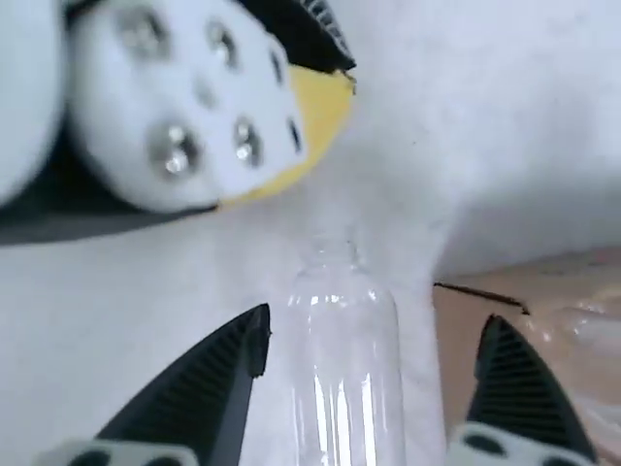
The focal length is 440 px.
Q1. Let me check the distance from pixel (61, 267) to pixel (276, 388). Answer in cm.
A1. 9.3 centimetres

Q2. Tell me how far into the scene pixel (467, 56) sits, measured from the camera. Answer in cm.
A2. 17.7 centimetres

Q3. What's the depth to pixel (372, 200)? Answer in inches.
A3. 7.0 inches

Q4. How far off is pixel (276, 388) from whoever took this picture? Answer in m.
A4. 0.180 metres

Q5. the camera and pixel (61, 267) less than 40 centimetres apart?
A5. Yes

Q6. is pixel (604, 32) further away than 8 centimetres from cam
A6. Yes

